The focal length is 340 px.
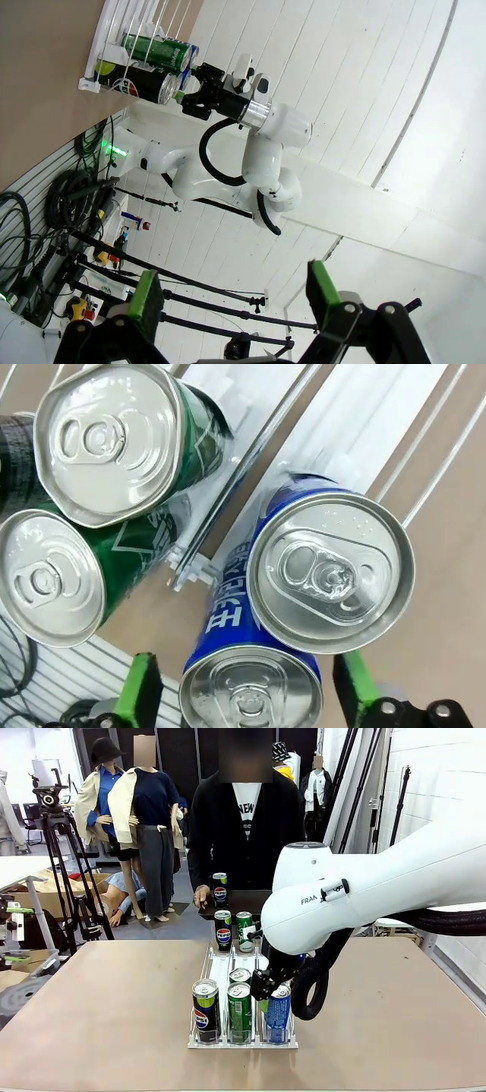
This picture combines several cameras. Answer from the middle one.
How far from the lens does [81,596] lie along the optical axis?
105mm

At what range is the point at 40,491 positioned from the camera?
0.148m

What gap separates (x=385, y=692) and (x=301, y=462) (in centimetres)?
15.5

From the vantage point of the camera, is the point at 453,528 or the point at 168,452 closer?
the point at 168,452

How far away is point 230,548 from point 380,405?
14.2cm

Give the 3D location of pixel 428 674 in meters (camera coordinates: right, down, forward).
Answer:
(0.165, 0.114, 0.262)

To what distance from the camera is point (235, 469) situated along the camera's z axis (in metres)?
0.221

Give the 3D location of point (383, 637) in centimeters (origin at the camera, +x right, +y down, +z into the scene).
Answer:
(11.3, 7.2, 25.4)

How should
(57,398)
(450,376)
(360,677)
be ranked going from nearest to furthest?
(57,398) < (360,677) < (450,376)

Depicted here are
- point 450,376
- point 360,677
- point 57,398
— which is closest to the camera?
point 57,398

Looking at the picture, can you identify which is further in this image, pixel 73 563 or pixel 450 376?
pixel 450 376

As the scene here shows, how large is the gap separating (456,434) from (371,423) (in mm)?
71

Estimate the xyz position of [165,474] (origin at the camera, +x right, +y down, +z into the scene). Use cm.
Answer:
(-2.1, -2.0, 9.2)

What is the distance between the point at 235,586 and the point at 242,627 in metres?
0.038

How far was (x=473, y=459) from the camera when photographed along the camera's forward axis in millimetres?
213

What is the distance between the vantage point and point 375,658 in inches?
10.23

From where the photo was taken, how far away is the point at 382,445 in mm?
211

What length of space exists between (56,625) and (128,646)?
17.4cm

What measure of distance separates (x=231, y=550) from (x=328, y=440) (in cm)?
9.8

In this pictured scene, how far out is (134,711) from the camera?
103 mm

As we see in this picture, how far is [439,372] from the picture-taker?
19.3 centimetres

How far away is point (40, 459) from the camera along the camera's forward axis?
91 millimetres

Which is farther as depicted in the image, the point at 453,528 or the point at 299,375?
the point at 453,528
